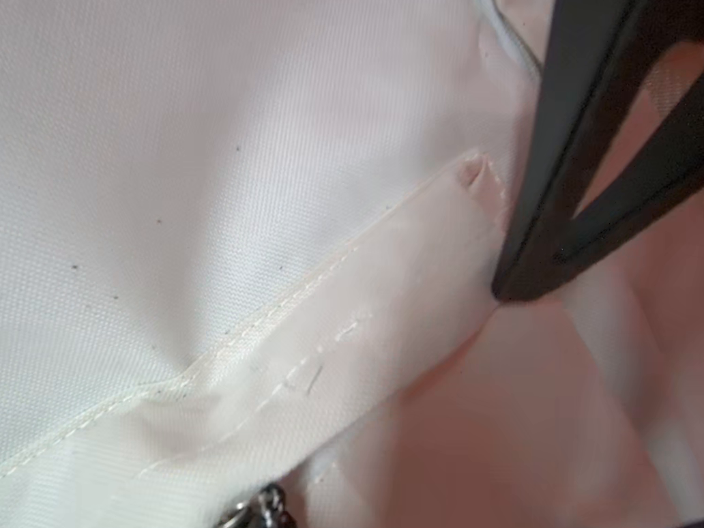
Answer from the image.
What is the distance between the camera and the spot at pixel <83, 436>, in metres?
Approx. 0.095 metres.
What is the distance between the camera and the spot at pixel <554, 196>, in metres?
Approx. 0.103 metres.
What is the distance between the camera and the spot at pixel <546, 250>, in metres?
Approx. 0.116 metres.
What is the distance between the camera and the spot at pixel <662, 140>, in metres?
Approx. 0.118 metres.
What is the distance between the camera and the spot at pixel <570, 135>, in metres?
Approx. 0.093 metres.
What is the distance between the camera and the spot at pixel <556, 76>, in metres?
Approx. 0.091 metres.
